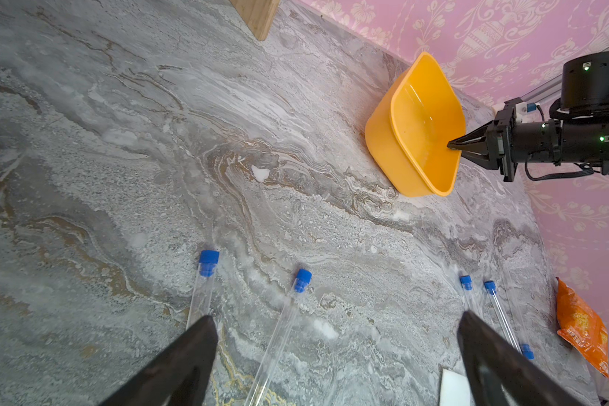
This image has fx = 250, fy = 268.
Input: Relative to the blue cap located at <208, 255>, which way, right or left in the camera view, is the gripper's sideways misalignment?
Output: right
Input: Pulling the blue cap located at <208, 255> to centre it in the picture: is the leading edge its right or left side?
Output: right
